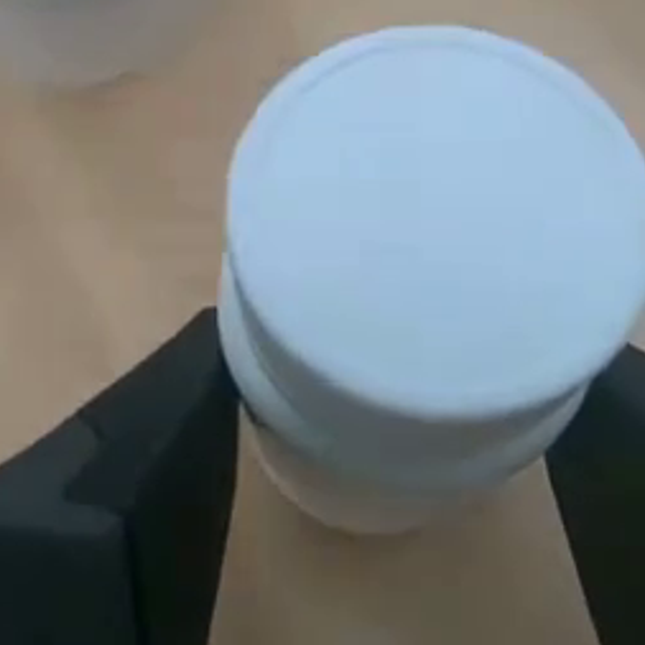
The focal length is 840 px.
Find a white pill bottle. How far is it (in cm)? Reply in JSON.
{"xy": [442, 212], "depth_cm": 7.2}
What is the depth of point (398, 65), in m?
0.08
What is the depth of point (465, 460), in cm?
7.8
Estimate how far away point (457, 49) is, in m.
0.08
